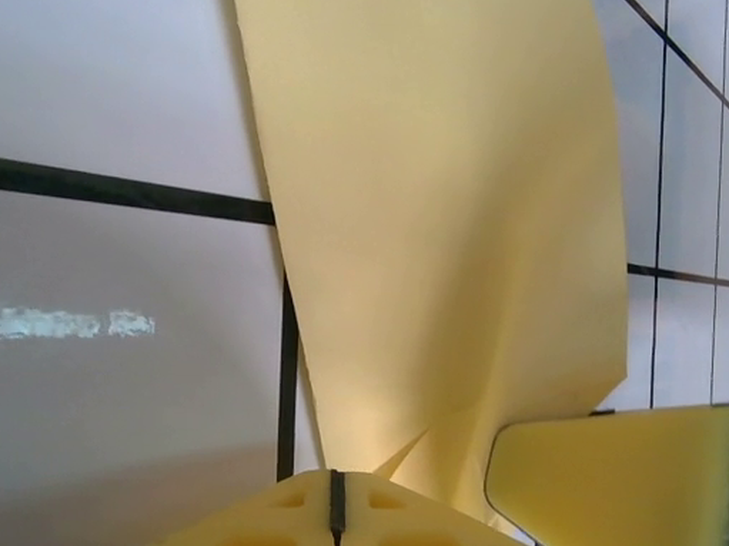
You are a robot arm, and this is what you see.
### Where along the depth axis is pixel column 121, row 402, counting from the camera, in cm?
8 cm

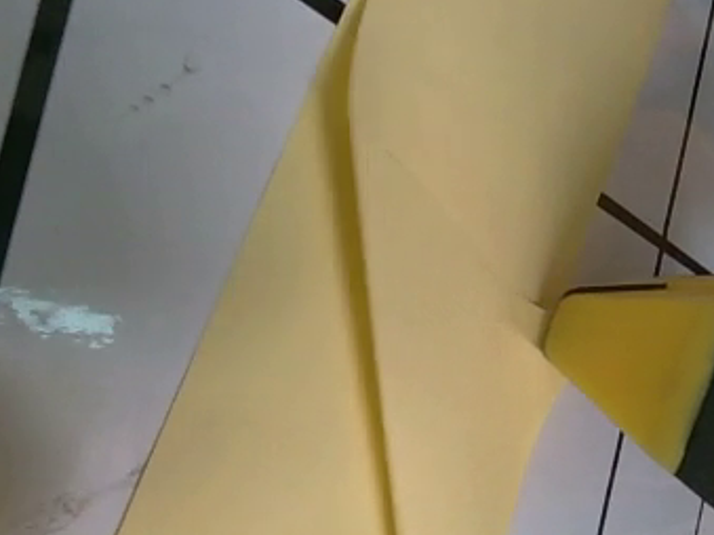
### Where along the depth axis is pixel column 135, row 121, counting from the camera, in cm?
10 cm

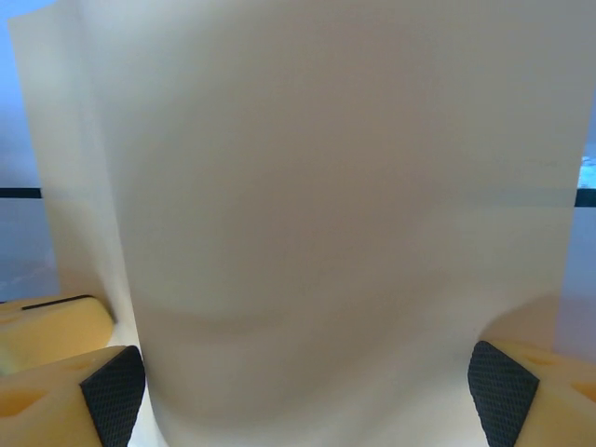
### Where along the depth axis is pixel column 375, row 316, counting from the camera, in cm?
10 cm

